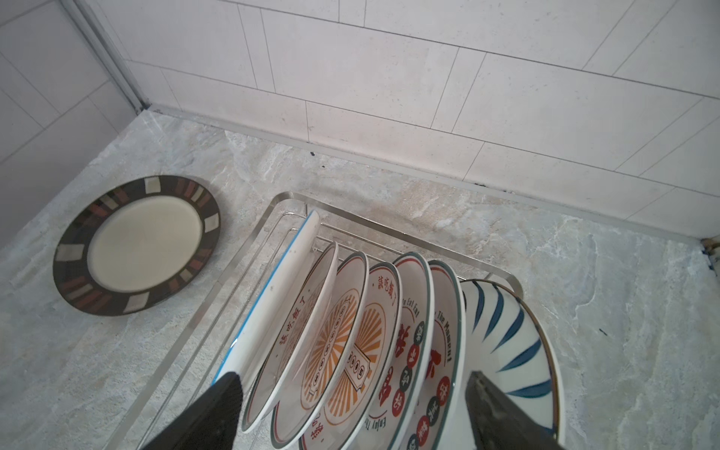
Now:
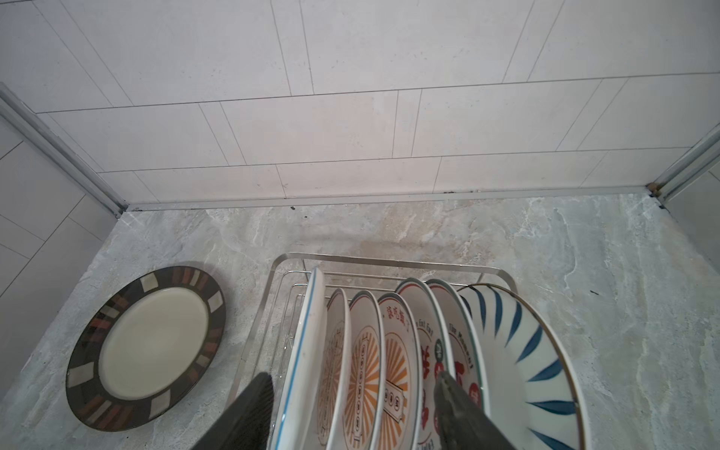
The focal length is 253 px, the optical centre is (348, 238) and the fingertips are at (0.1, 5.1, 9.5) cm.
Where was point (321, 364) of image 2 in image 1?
[291, 307]
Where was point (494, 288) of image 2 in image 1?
[500, 288]
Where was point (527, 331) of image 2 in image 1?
[522, 342]
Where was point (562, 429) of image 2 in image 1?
out of view
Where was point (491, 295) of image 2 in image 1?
[493, 296]
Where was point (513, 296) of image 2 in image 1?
[518, 302]
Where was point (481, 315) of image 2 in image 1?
[476, 312]
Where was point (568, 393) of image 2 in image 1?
[549, 417]
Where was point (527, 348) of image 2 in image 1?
[517, 360]
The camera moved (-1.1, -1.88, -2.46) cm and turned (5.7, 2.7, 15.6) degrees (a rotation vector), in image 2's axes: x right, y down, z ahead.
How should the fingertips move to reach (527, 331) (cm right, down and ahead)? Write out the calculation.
Match in image 1: (522, 342)
Lens distortion: small
Corrected for the turn = (522, 342) rotated by (-5.7, -2.7, -15.6) degrees = (536, 318)
Shift in y = 318 - 331 = -13 px
Pixels from centre = 318 - 238 = 80 px
Depth = (focal length * move down - pixels from centre * move ahead) / shift = (253 * (-1.88) - 80 * (-2.46)) / (-13) = (-475.64 - (-196.8)) / (-13) = -278.84 / (-13) = 21.4 cm
Right of the camera ≈ 15.1 cm
Down from the camera ≈ 7.4 cm
Offset = (right, down, depth) - fingertips = (15.1, 7.4, 21.4) - (0.1, 5.1, 9.5) = (15.0, 2.3, 11.9) cm
Would closing now pinch that exact spot? no
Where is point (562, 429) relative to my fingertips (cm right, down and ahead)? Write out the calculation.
Match in image 1: out of view, so can't triangulate
Depth by eye ≈ 17.0 cm
Right of the camera ≈ 14.5 cm
Down from the camera ≈ 12.0 cm
Offset = (right, down, depth) - fingertips = (14.5, 12.0, 17.0) - (0.1, 5.1, 9.5) = (14.4, 6.9, 7.5) cm
Would closing now pinch that exact spot? no
